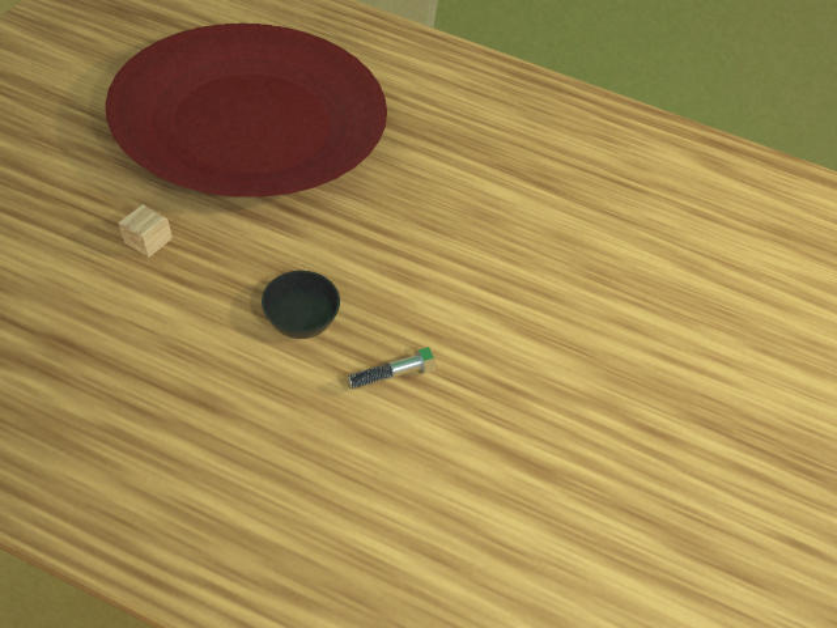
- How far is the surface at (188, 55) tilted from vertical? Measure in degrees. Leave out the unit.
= 63
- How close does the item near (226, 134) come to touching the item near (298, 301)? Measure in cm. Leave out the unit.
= 6.3
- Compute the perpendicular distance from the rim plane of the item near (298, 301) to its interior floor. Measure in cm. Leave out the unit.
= 1.1
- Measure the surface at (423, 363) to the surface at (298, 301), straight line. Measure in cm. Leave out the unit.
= 9.7
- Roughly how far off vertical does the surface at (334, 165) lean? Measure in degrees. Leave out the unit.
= 64
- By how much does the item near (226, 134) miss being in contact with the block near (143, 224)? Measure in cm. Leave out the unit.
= 2.5
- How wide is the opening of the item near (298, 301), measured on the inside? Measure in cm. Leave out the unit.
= 4.7
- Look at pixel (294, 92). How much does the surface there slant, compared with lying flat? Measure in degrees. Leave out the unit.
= 0
